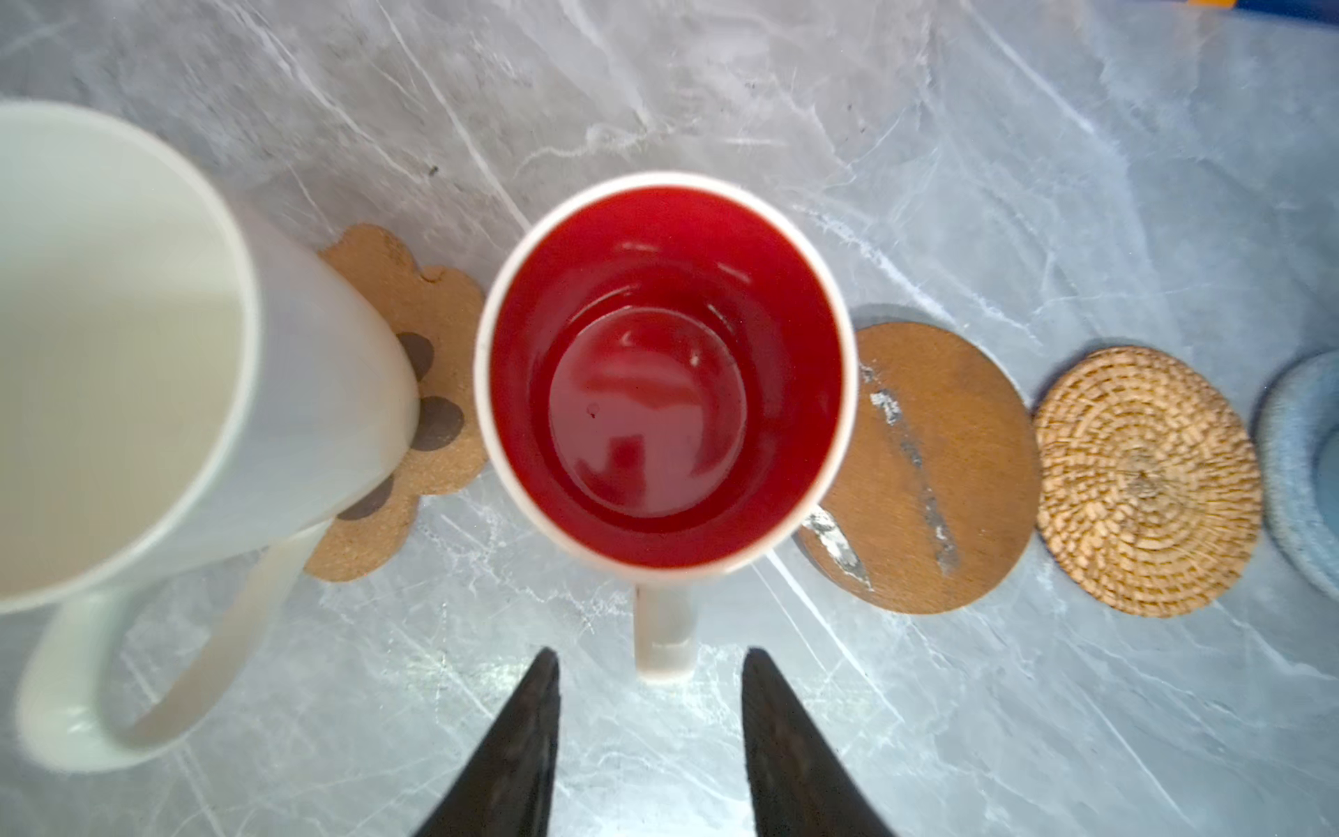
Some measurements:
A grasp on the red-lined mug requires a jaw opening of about 8.3 cm.
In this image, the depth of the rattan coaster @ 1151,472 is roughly 20.2 cm.
